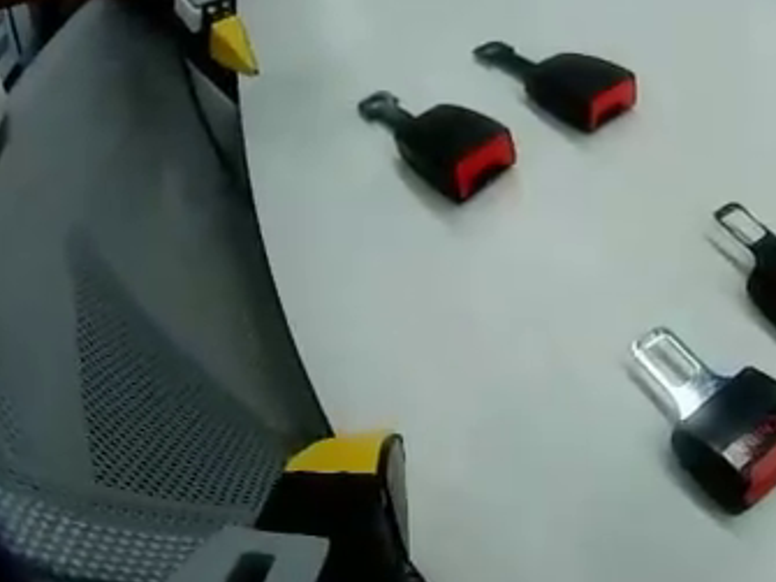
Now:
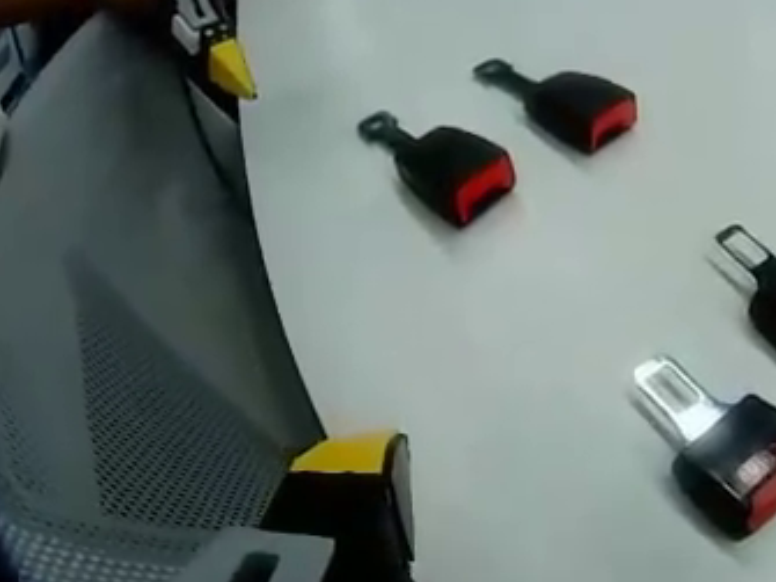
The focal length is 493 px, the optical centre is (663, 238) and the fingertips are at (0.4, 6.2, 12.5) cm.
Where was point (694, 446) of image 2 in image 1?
[691, 419]
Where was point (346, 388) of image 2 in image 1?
[345, 371]
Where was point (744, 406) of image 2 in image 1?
[742, 379]
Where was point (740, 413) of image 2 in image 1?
[737, 386]
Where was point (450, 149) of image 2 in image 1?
[451, 127]
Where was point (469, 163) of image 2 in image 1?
[469, 140]
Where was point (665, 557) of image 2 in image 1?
[665, 535]
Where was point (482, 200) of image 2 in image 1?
[482, 177]
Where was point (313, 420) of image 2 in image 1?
[312, 402]
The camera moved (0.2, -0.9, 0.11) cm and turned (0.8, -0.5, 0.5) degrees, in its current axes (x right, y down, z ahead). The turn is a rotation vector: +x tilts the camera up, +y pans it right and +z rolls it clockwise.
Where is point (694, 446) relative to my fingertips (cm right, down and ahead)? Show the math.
Match in image 1: (691, 419)
Lens distortion: too large to triangulate
Depth by eye ≈ 19.1 cm
Right of the camera ≈ 1.3 cm
Down from the camera ≈ 8.6 cm
Offset = (right, down, depth) - fingertips = (1.3, 8.6, 19.1) - (0.4, 6.2, 12.5) = (0.9, 2.4, 6.6) cm
Between the fingers? no
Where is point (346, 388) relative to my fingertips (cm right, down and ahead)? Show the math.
Match in image 1: (345, 371)
Lens distortion: too large to triangulate
Depth by eye ≈ 20.0 cm
Right of the camera ≈ -15.8 cm
Down from the camera ≈ 7.4 cm
Offset = (right, down, depth) - fingertips = (-15.8, 7.4, 20.0) - (0.4, 6.2, 12.5) = (-16.2, 1.2, 7.5) cm
Between the fingers? no
